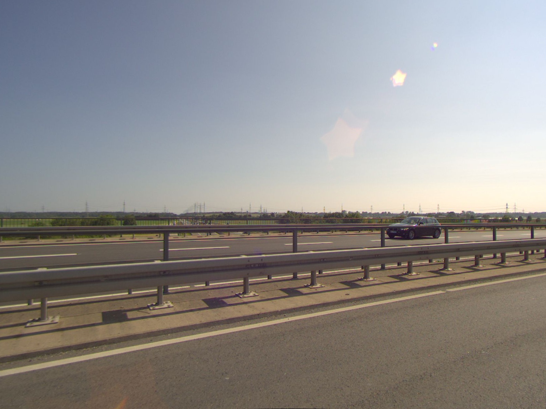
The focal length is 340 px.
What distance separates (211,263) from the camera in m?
4.81

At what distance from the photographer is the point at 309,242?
666 inches

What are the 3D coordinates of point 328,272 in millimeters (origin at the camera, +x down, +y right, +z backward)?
(1397, 1199, -7111)

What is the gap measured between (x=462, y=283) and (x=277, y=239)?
12.2m

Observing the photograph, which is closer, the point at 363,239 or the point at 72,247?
the point at 72,247

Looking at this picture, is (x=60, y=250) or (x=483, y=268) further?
(x=60, y=250)

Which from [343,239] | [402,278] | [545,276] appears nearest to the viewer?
[402,278]

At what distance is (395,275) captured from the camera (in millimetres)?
6941

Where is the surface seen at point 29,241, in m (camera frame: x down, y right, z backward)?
(1.56, -10.64, -15.42)

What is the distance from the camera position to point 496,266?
8.20 meters

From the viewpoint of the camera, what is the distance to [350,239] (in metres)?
19.0

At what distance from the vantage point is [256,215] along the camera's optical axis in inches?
890

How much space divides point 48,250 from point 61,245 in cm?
151

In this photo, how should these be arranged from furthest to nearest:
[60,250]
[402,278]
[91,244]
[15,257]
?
[91,244]
[60,250]
[15,257]
[402,278]

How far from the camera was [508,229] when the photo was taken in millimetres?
30342

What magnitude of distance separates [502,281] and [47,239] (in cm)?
1760

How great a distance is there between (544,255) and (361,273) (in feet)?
26.2

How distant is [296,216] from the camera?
79.4 feet

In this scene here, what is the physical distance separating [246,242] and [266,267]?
11.4 m

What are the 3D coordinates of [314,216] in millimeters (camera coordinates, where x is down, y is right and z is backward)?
(838, 3085, -24804)

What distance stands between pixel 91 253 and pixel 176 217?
25.3 feet

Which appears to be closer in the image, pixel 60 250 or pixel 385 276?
pixel 385 276

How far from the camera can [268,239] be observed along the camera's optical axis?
1793 cm
